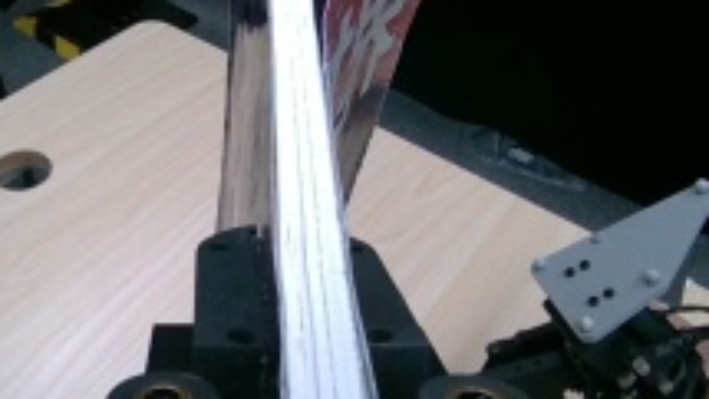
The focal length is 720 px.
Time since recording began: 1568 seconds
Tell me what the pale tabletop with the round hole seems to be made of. It seems to be made of light wood or a wood-look laminate.
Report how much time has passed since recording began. 1568 seconds have passed since recording began.
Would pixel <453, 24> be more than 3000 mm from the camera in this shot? no
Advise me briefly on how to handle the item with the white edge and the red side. Grip gently; avoid bending it.
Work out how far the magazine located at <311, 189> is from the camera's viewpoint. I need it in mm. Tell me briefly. I'd estimate 88 mm.
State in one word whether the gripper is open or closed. Closed
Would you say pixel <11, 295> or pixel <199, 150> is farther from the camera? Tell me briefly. Pixel <199, 150>, it's more distant.
